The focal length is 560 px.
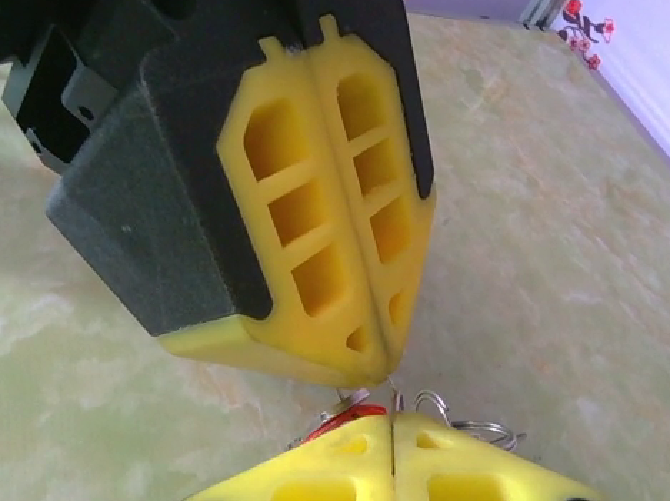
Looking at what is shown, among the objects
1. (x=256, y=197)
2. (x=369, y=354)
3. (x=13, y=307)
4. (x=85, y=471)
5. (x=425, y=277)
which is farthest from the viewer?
(x=425, y=277)

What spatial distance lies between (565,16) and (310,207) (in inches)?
32.77

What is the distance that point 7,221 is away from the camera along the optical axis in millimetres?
336

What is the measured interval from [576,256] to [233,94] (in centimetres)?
45.8

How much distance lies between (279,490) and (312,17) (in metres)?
0.066

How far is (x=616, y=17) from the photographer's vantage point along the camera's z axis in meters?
0.694

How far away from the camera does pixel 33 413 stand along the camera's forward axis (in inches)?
11.10

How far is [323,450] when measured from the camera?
8.0cm

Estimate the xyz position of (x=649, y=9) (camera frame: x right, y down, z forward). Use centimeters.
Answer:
(39.4, -30.3, 65.0)

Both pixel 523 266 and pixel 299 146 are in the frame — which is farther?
pixel 523 266

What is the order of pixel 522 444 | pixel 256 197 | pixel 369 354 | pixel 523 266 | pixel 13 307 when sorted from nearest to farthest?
pixel 256 197 < pixel 369 354 < pixel 13 307 < pixel 522 444 < pixel 523 266

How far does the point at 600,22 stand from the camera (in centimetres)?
71.8

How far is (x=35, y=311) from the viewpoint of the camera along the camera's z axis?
0.311 m

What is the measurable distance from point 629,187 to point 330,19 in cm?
57.3

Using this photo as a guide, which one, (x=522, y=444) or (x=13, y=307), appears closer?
(x=13, y=307)

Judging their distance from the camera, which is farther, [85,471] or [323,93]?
[85,471]

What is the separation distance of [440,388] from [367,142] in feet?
0.945

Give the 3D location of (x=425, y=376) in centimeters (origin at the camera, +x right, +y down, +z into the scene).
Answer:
(5.8, 8.1, 35.8)

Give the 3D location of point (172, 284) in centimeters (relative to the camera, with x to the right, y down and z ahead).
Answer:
(-2.5, 0.5, 8.8)

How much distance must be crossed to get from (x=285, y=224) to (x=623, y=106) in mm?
718

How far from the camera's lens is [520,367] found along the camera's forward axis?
38.4 cm

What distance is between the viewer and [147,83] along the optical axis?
0.219 ft

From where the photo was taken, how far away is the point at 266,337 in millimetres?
84
